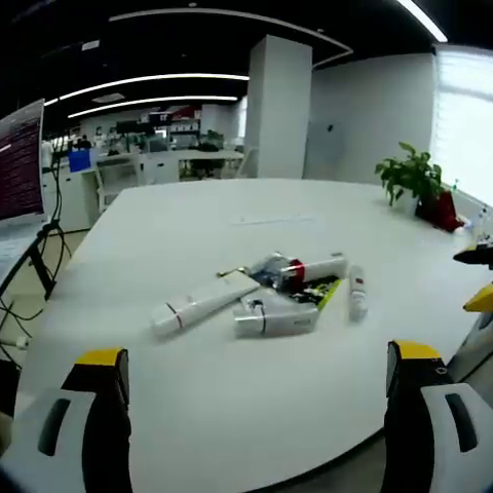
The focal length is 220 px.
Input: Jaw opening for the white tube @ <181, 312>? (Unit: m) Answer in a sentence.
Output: A grasp on the white tube @ <181, 312> requires a jaw opening of about 0.041 meters.
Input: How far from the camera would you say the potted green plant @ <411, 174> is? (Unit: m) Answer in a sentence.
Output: Measured from the camera, the potted green plant @ <411, 174> is 0.772 meters away.
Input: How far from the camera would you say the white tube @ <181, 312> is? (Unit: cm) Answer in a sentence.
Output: Along the camera's viewing axis, the white tube @ <181, 312> is 28.2 centimeters out.
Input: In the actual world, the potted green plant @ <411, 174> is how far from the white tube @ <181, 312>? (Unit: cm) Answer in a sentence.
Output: Between the potted green plant @ <411, 174> and the white tube @ <181, 312>, the distance is 104.5 centimeters.
